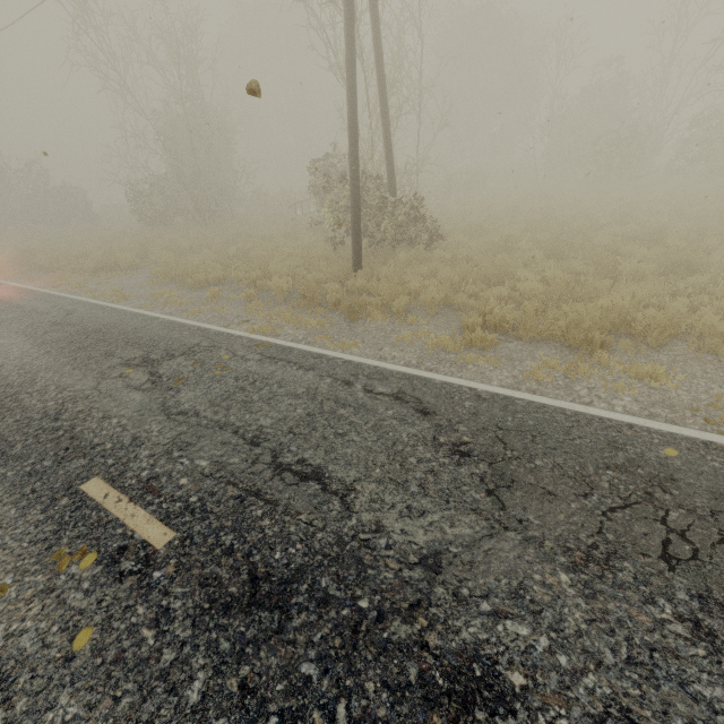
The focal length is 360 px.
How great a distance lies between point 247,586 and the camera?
2.79 meters

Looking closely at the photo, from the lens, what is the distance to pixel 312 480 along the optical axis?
12.0 feet

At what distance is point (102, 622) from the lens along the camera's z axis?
267 centimetres

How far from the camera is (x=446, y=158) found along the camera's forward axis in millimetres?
34656

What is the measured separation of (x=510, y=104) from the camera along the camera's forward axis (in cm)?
3128

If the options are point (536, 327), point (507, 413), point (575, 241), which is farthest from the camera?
point (575, 241)

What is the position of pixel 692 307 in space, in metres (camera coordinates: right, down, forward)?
(6.28, -1.04, 6.87)

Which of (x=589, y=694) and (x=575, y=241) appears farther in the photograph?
(x=575, y=241)

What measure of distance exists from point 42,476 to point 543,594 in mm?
5133

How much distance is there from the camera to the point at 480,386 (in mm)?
5000

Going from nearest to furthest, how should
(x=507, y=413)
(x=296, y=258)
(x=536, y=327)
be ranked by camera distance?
(x=507, y=413), (x=536, y=327), (x=296, y=258)

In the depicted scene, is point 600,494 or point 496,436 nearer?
point 600,494

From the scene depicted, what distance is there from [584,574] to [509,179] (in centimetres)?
3012

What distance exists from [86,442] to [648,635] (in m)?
5.78

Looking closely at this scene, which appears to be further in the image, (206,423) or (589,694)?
(206,423)

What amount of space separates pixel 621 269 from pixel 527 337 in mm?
3712

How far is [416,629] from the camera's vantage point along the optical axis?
7.98 ft

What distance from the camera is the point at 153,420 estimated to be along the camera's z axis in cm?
485

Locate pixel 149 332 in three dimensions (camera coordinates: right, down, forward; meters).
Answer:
(-4.60, -0.65, 7.84)

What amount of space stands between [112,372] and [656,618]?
744cm

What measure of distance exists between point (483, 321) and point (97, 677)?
6795mm
